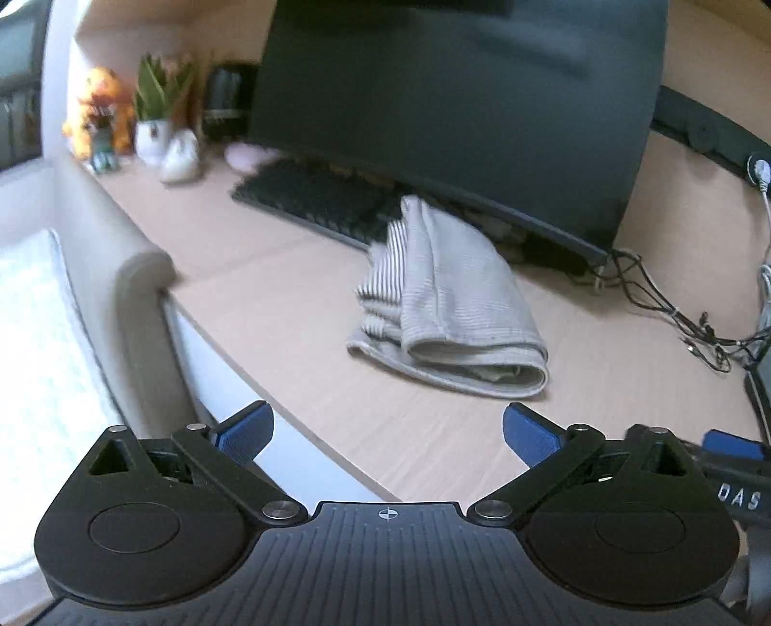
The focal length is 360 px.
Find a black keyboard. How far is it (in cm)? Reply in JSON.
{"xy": [349, 209], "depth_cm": 50.3}
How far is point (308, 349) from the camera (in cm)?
31.2
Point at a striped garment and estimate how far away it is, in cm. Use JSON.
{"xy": [448, 318], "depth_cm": 28.5}
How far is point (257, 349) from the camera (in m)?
0.303
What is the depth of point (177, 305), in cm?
34.1
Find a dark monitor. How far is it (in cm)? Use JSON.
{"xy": [518, 109], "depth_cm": 36.1}
